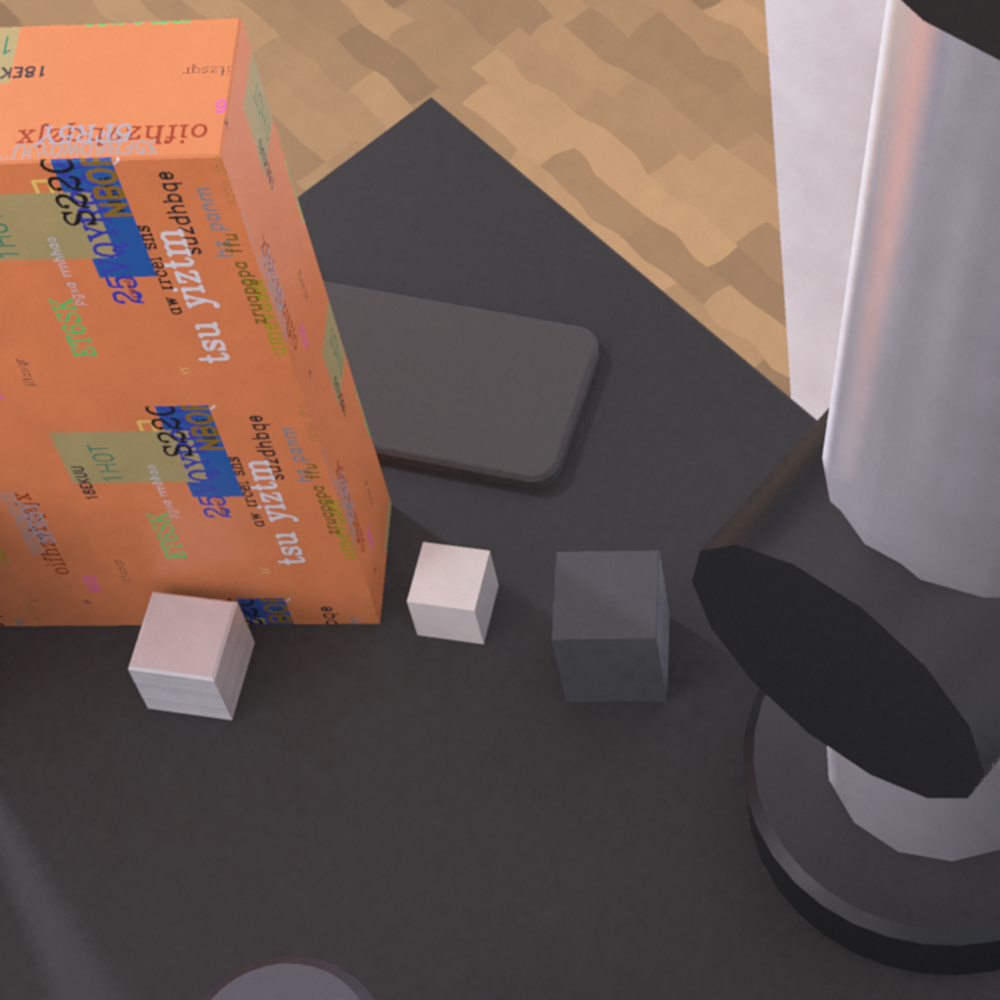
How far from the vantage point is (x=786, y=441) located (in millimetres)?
1068

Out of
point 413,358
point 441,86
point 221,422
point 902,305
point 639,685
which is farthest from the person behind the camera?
point 441,86

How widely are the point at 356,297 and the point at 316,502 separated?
0.171 metres

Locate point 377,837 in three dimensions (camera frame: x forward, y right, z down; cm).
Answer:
(100.1, -4.5, 12.4)

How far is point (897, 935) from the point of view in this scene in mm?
923

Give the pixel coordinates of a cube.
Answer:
[192,655]

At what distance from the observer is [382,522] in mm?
1056

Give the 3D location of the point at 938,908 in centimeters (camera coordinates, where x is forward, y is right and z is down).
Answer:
(92.2, 14.8, 13.8)

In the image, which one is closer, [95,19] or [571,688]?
[571,688]

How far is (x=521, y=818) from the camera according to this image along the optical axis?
3.275ft

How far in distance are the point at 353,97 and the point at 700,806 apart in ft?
4.666

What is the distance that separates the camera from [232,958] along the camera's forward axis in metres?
0.984

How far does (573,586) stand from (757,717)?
82 millimetres

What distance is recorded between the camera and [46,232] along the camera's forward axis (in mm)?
844

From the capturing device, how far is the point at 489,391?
1.089 m

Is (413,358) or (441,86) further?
(441,86)

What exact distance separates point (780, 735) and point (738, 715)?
0.047 metres

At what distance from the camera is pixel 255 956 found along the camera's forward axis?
0.983 metres
